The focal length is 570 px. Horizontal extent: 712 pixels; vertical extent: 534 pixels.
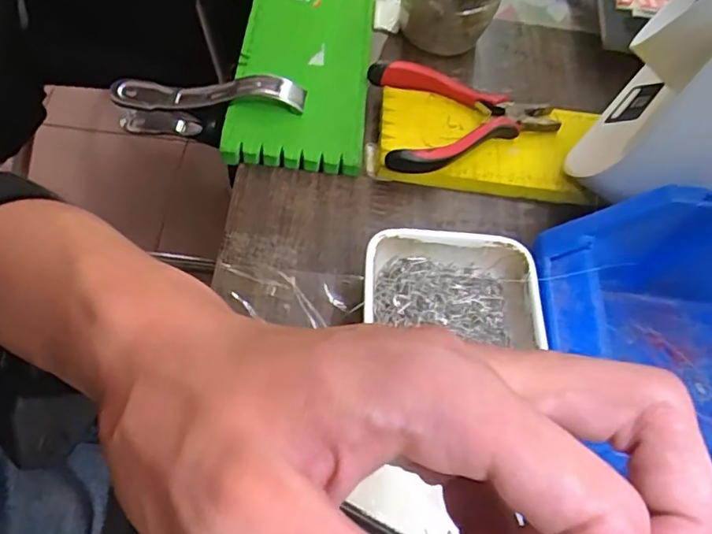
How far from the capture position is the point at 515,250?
27.7cm

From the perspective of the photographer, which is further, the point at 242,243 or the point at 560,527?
the point at 242,243

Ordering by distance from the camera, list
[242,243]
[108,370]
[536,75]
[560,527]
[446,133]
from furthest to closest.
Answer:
[536,75] → [446,133] → [242,243] → [108,370] → [560,527]

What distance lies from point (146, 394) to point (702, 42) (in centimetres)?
25.2

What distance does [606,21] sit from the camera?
0.406 meters

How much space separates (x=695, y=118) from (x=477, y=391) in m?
0.203

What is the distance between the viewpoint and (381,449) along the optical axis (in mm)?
113

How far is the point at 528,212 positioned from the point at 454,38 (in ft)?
0.438

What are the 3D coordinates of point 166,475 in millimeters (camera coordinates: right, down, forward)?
(-35, 39, 107)

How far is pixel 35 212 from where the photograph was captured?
7.11 inches

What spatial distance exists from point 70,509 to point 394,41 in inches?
14.41

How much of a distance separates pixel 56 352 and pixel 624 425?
0.485 feet

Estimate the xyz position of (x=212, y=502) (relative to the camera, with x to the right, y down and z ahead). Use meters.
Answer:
(-0.024, 0.040, 0.097)

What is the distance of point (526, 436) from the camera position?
109mm

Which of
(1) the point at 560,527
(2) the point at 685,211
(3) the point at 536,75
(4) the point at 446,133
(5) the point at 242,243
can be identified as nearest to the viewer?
(1) the point at 560,527

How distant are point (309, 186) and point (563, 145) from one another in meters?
0.154

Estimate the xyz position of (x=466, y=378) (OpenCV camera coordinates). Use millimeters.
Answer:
(21, 22, 111)

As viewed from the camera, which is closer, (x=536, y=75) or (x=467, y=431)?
(x=467, y=431)

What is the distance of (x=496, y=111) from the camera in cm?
34.1

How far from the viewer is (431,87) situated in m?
0.354

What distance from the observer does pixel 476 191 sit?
331 mm

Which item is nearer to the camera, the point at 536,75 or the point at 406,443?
the point at 406,443

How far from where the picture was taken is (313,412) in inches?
4.39
